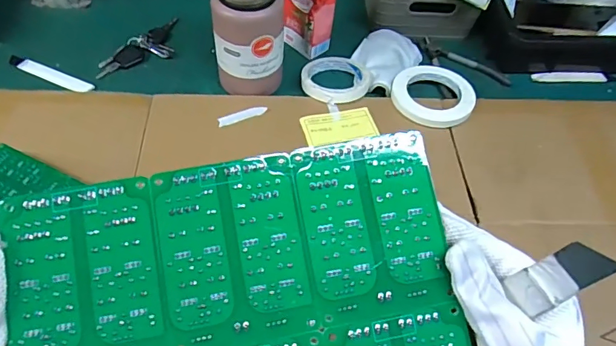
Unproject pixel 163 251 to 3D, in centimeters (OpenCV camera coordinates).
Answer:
(-6.9, 3.8, 21.8)

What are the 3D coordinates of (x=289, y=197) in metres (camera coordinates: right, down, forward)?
(-0.009, 0.012, 0.229)

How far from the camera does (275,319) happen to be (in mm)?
216

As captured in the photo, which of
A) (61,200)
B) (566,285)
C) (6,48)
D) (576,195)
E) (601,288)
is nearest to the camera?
(566,285)

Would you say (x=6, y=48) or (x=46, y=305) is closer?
(x=46, y=305)

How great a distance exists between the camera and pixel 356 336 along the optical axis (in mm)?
218

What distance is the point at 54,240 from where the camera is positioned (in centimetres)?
21.6

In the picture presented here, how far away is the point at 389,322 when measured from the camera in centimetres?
22.1

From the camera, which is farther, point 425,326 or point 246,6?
point 246,6

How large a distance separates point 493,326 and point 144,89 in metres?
0.568

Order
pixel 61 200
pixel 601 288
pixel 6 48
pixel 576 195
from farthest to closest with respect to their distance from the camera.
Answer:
pixel 6 48
pixel 576 195
pixel 601 288
pixel 61 200

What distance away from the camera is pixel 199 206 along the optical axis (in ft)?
0.734

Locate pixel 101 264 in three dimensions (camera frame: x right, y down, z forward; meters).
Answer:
(-0.097, 0.043, 0.215)

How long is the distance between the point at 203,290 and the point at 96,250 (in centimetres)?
5.4

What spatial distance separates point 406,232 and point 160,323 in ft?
0.416

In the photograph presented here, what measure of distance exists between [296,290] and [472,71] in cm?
56.6

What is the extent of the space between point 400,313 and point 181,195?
0.122 m

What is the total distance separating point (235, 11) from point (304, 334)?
1.433ft

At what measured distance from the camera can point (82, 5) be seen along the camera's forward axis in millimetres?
732

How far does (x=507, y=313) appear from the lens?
213 mm

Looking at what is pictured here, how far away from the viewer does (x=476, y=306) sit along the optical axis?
0.215 metres

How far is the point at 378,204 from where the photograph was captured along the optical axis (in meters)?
0.230

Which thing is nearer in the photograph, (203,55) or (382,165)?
(382,165)
